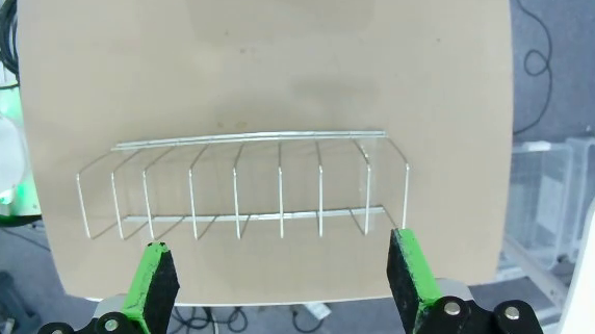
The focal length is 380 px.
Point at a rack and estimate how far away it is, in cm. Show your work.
Pixel: (282, 178)
Edge pixels: (241, 134), (244, 234)
Apparent size = sqrt((244 - 241)^2 + (234 - 134)^2) = 100 px
True size ≈ 11.4 cm
Depth = focal length * true size / apparent size = 380 * 11.4 / 100 = 43.3 cm
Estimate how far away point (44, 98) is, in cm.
39.1
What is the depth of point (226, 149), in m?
0.40
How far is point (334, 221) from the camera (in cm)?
41.9
